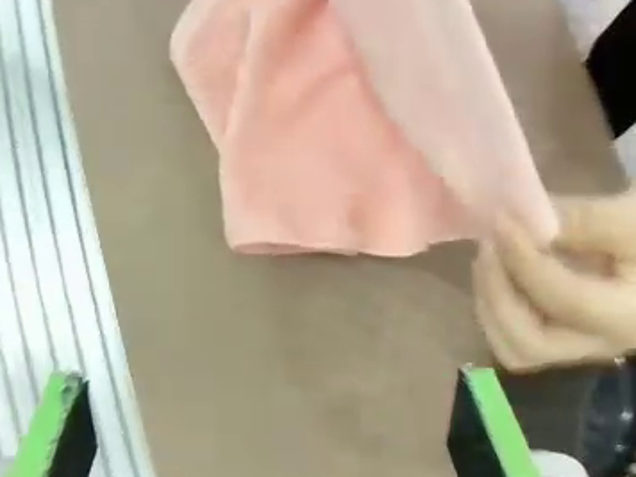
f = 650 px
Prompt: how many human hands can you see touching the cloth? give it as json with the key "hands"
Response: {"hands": 1}

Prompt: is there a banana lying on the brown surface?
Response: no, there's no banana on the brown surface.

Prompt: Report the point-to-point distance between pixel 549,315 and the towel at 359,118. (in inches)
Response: 13.2 inches

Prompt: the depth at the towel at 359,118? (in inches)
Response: 23.3 inches

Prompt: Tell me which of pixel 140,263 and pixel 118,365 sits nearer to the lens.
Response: Pixel 140,263

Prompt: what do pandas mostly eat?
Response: pandas mostly eat bamboo.

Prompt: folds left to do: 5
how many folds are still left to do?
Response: there are 5 folds left to do.

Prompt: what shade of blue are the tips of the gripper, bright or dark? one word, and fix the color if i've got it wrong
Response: green

